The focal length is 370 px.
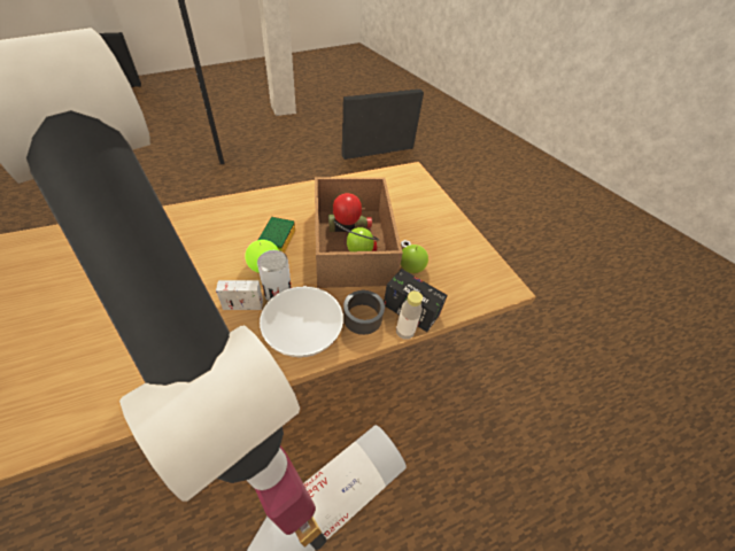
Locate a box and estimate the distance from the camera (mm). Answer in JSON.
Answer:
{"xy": [240, 295], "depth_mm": 815}

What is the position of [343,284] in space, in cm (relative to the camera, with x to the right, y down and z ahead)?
(-5.9, 2.2, 91.5)

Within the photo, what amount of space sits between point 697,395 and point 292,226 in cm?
191.6

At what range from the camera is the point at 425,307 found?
31.55 inches

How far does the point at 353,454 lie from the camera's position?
1.747 ft

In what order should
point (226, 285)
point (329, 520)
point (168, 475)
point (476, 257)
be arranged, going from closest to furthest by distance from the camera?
point (168, 475), point (329, 520), point (226, 285), point (476, 257)

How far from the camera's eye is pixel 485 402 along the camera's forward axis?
5.036 ft

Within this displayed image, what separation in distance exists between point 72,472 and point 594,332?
224.5 cm

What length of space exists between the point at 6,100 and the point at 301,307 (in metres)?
0.63

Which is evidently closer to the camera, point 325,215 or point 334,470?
point 334,470

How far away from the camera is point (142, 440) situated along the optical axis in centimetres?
27.0

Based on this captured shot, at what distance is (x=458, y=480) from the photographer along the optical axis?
1.33 meters

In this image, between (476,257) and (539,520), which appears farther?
(539,520)

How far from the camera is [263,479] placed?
15.31 inches

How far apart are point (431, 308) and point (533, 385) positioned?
107.7 centimetres

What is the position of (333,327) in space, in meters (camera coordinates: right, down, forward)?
(-0.076, 0.117, 0.820)

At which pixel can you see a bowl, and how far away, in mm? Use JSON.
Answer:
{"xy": [301, 321], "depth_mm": 843}

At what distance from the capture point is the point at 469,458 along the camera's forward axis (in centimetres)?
138.5

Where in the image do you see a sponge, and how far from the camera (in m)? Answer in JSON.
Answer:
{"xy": [278, 232], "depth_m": 0.981}

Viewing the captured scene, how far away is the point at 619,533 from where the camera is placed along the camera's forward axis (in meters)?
1.26
